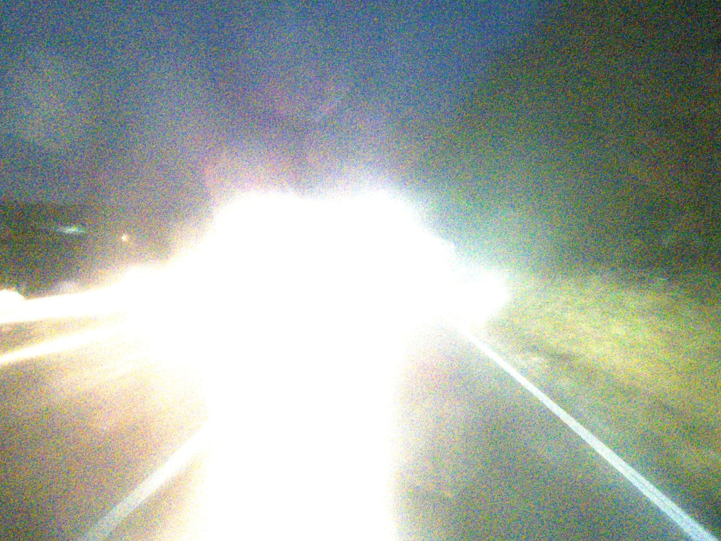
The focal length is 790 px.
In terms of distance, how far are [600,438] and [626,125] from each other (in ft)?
47.9

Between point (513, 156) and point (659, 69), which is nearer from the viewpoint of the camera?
point (659, 69)

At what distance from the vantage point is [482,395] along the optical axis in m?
9.05

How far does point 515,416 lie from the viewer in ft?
26.1

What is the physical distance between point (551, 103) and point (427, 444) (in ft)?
74.4

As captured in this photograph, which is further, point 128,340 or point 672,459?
point 128,340

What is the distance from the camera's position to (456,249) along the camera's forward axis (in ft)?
171

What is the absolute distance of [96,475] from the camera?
5.86 metres

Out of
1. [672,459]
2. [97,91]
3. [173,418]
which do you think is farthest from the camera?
[97,91]

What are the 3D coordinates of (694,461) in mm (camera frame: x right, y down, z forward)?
(2633, 1438, 6126)

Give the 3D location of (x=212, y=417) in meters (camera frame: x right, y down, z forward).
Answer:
(-1.40, 1.33, 7.68)

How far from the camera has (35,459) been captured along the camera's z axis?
6.23 m

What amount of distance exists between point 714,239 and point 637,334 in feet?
18.3

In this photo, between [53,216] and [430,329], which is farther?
[53,216]

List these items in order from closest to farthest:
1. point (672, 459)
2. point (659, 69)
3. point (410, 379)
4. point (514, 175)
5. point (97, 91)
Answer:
point (672, 459) → point (410, 379) → point (659, 69) → point (97, 91) → point (514, 175)

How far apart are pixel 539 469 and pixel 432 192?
4975 centimetres

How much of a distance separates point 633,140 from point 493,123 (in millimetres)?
22572

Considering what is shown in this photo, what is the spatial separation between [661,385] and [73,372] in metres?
7.76

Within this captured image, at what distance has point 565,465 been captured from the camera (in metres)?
6.17

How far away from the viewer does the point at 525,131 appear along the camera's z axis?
3484 cm

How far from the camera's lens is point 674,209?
17.4 meters

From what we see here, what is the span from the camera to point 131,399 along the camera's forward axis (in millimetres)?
8878

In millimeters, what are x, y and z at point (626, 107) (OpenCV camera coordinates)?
(7209, -4216, 21068)
